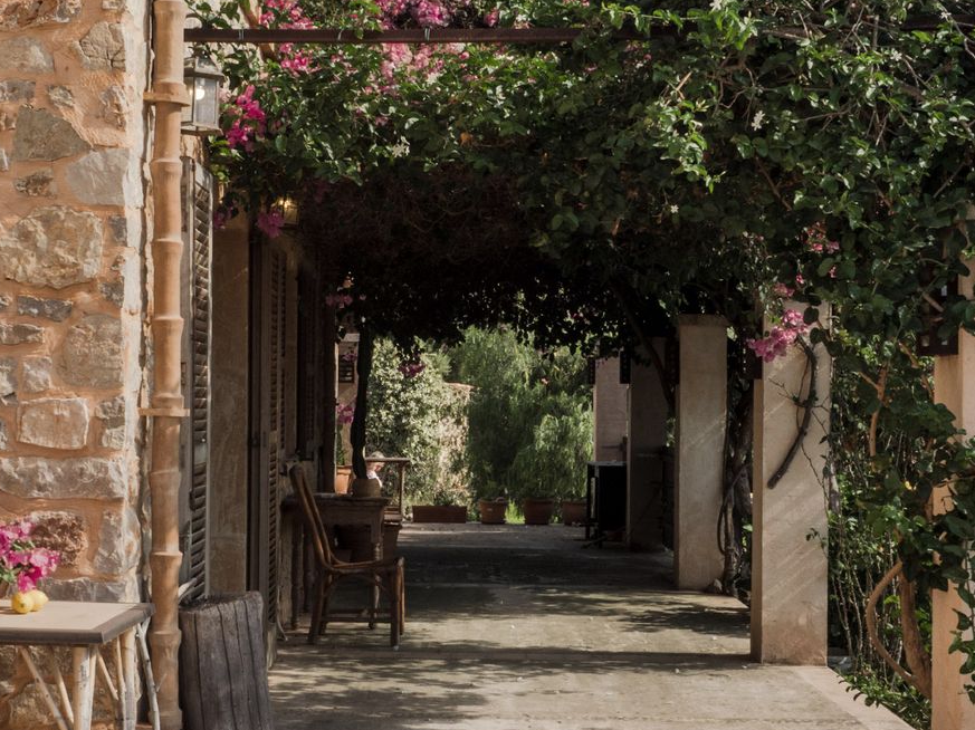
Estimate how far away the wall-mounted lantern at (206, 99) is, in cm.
506.2
